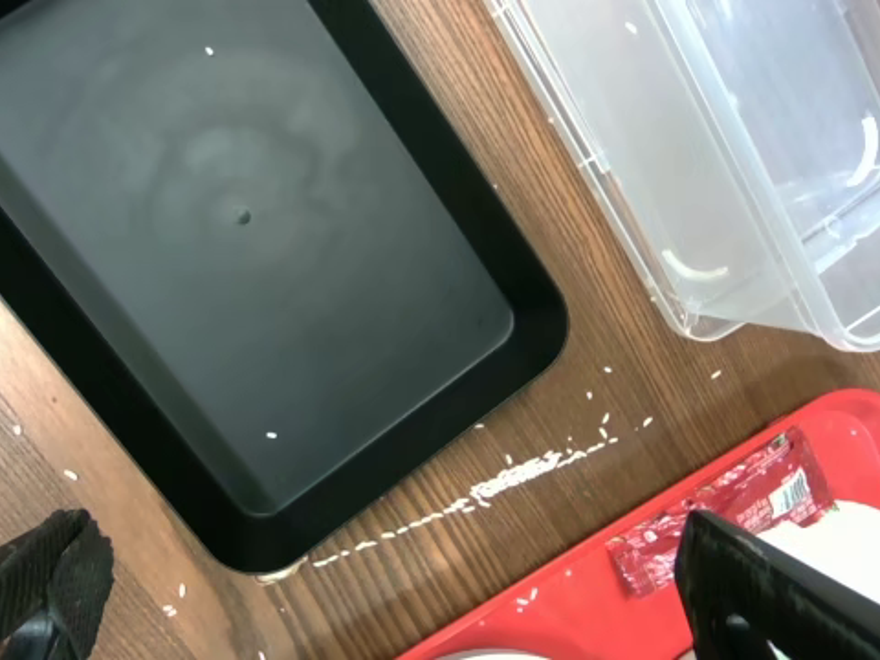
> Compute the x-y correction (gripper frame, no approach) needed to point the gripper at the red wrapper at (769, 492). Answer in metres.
right: 0.211 m / down: 0.155 m
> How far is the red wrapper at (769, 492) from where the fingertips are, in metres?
~0.322 m
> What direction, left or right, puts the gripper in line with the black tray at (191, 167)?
left
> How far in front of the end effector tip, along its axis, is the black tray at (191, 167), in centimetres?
~20.9 cm
